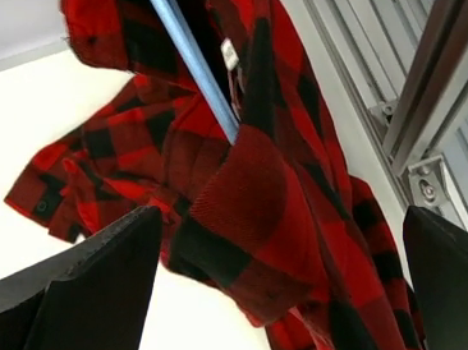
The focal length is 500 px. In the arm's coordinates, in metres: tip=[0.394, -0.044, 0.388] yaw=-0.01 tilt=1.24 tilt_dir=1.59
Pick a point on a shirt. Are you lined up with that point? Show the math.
Shirt: pixel (270, 221)
Spot straight below the gripper: (279, 214)
Offset right in the image ≈ -0.002 m
Offset up in the image ≈ -0.003 m
Image right, in the arm's axes = (cos(yaw), sin(yaw)) = (cos(-0.01), sin(-0.01)) = (1.000, -0.010)
Image up, in the arm's axes = (-sin(yaw), cos(yaw)) = (0.010, 1.000)
Move = offset right × image right + offset up × image up = -0.002 × (1.000, -0.010) + (-0.003) × (0.010, 1.000) = (-0.002, -0.003) m
Goal = tip + move = (0.394, -0.044) + (-0.002, -0.003) = (0.392, -0.047) m
Length of the move = √((-0.002)² + (-0.003)²) = 0.004 m
Lined up (within 0.02 m)? 0.004 < 0.02, so yes
